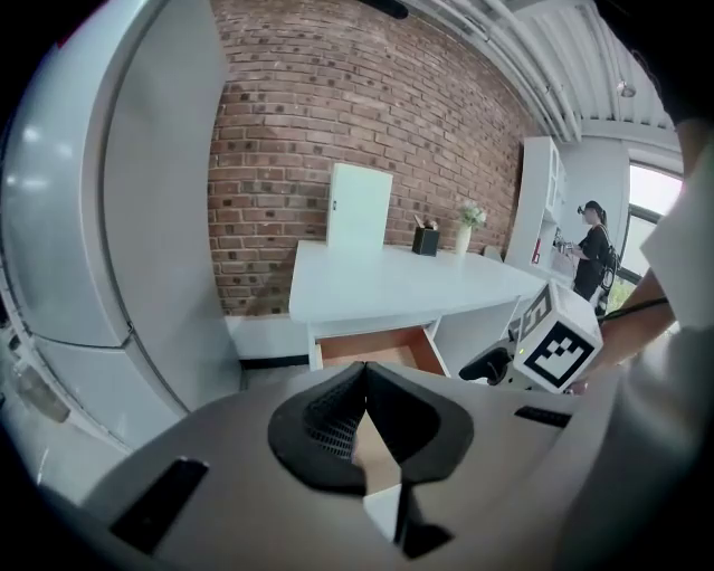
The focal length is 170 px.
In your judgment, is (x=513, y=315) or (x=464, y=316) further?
(x=464, y=316)

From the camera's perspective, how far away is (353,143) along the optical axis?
61.4 centimetres

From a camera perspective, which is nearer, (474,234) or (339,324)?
(339,324)

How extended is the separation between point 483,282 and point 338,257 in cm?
47.6

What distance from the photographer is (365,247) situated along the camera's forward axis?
713 mm

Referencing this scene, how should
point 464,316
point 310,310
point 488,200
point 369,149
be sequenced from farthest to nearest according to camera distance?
1. point 488,200
2. point 464,316
3. point 369,149
4. point 310,310

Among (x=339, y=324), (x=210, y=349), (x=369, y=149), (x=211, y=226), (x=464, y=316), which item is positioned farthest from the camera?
(x=464, y=316)

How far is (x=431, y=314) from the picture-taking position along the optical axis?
384 mm

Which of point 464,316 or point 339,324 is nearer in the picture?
point 339,324

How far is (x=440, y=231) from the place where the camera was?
96.0 centimetres

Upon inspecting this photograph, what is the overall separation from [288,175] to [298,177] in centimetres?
4.2

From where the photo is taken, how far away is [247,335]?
31.37 inches

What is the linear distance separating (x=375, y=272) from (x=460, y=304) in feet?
0.70

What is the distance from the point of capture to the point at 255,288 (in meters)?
0.74

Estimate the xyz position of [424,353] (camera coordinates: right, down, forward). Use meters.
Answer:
(0.183, 0.187, 0.425)

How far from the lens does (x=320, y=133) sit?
55.5 cm

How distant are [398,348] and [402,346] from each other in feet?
0.05

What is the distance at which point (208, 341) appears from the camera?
19.33 inches

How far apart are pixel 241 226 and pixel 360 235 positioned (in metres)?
0.51

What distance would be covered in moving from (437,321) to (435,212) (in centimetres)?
75.3

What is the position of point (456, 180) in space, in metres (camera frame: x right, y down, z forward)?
(0.606, -0.643, 0.844)

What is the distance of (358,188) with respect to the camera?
1.948 feet

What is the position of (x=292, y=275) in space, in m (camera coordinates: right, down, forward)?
(-0.308, -0.048, 0.774)
